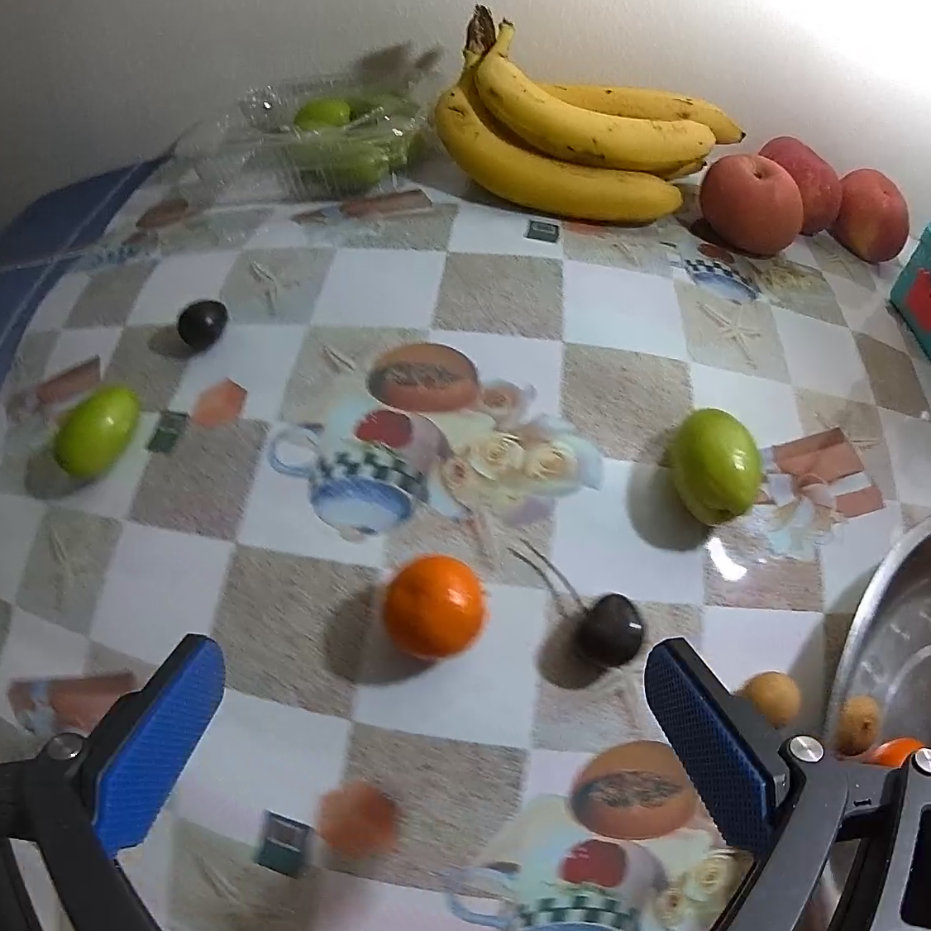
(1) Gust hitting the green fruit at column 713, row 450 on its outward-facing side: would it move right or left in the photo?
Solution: left
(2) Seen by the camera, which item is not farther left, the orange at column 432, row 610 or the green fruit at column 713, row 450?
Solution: the green fruit
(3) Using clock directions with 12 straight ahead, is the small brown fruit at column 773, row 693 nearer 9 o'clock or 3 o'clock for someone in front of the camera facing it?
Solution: 9 o'clock
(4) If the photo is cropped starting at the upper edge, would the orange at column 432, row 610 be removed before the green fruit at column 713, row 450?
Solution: no
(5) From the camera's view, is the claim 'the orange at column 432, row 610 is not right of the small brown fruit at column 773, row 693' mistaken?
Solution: no
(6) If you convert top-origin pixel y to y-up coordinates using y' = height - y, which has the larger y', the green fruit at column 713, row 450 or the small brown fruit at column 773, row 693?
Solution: the green fruit
